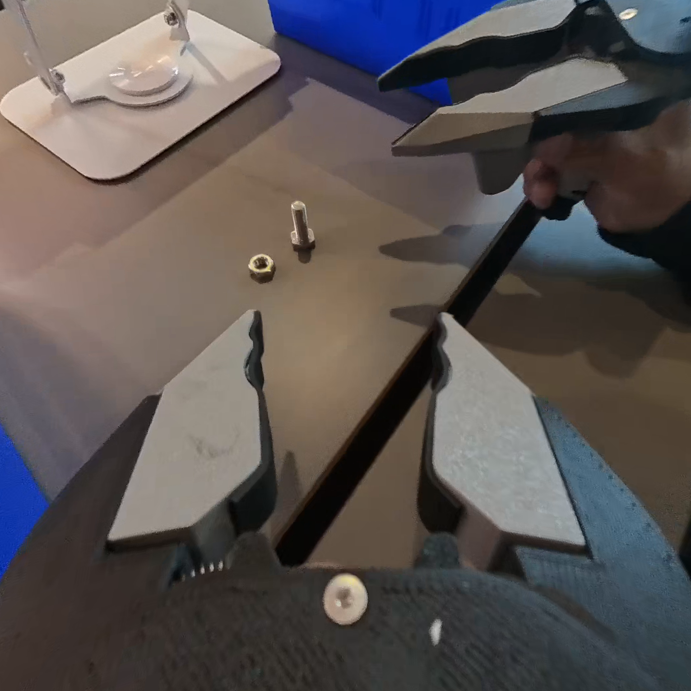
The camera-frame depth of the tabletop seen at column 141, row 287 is 26.0 centimetres.
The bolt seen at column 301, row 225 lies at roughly 25.8 centimetres from the camera.
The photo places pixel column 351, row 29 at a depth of 33.9 centimetres.
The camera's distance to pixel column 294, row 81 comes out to 36.0 centimetres.
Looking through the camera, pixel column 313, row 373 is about 23.5 centimetres away.
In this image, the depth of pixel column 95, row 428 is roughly 21.9 centimetres.
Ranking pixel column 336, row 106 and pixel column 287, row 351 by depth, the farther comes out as pixel column 336, row 106.
